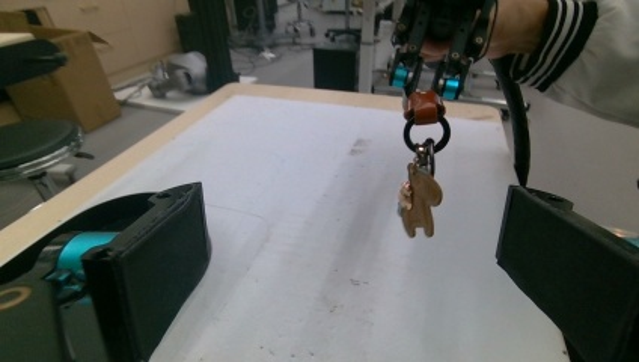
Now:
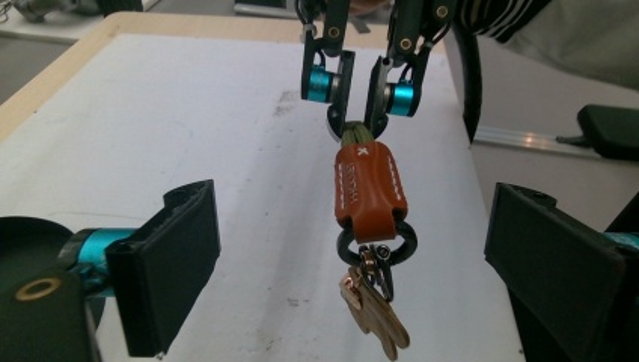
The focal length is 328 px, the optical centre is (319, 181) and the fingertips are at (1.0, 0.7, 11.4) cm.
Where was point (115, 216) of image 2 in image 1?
[223, 208]
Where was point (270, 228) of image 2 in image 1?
[340, 229]
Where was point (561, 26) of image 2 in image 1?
[587, 77]
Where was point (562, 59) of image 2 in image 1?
[595, 105]
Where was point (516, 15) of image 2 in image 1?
[549, 67]
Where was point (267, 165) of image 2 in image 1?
[341, 187]
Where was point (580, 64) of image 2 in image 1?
[610, 108]
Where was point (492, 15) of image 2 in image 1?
[529, 67]
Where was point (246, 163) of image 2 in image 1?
[324, 184]
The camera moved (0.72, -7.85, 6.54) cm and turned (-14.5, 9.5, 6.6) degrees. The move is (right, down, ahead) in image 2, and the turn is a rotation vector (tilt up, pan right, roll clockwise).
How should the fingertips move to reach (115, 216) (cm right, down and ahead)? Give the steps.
In image 1: (223, 208)
Lens distortion: small
Without the rotation = (223, 208) rotated by (14.5, -9.5, -6.6) degrees = (158, 138)
Disparity in y = 138 - 216 = -78 px
Pixels from centre = 138 - 181 = -43 px
Depth = (focal length * move down - pixels from centre * move ahead) / disparity = (328 * (-7.85) - (-43) * 6.54) / (-78) = (-2574.8 - (-281.22)) / (-78) = -2293.58 / (-78) = 29.4 cm
Right of the camera ~ -18.5 cm
Down from the camera ~ 3.2 cm
From the fingertips = (right, down, depth) - fingertips = (-18.5, 3.2, 29.4) - (1.0, 0.7, 11.4) = (-19.5, 2.5, 18.0) cm
Is that point where the fingertips would close? no
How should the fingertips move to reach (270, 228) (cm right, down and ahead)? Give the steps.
In image 1: (340, 229)
Lens distortion: small
Without the rotation = (340, 229) rotated by (14.5, -9.5, -6.6) degrees = (286, 146)
Disparity in y = 146 - 228 = -82 px
Pixels from centre = 146 - 181 = -35 px
Depth = (focal length * move down - pixels from centre * move ahead) / disparity = (328 * (-7.85) - (-35) * 6.54) / (-82) = (-2574.8 - (-228.9)) / (-82) = -2345.9 / (-82) = 28.6 cm
Right of the camera = (x - centre x) * depth / focal length = (270 - 319) * 28.6 / 328 = -4.3 cm
Down from the camera = (y - centre y) * depth / focal length = (228 - 181) * 28.6 / 328 = 4.1 cm
From the fingertips = (right, down, depth) - fingertips = (-4.3, 4.1, 28.6) - (1.0, 0.7, 11.4) = (-5.3, 3.4, 17.2) cm
Is that point where the fingertips would close? no
